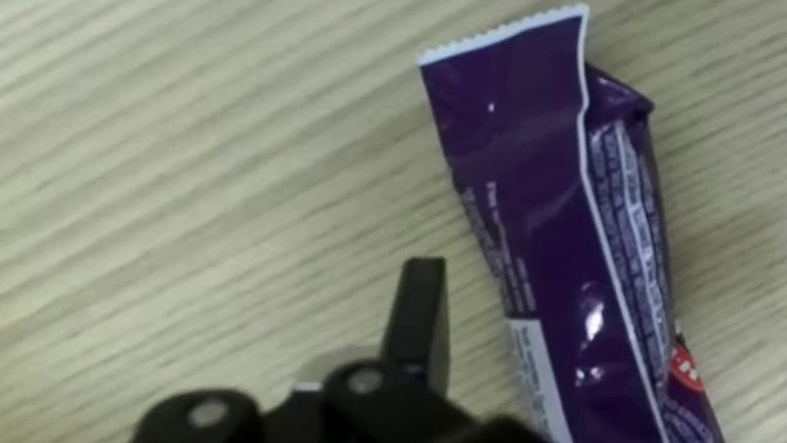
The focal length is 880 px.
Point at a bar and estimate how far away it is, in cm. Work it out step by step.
Position in the image: (553, 246)
Edge pixels: (497, 284), (665, 234)
Apparent size = √((665 - 497)² + (284 - 234)²) = 175 px
Real size ≈ 3.4 cm
Depth = focal length × real size / apparent size = 880 × 3.4 / 175 = 17.1 cm
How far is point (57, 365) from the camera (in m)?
0.190
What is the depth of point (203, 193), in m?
0.189
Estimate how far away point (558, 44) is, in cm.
16.9
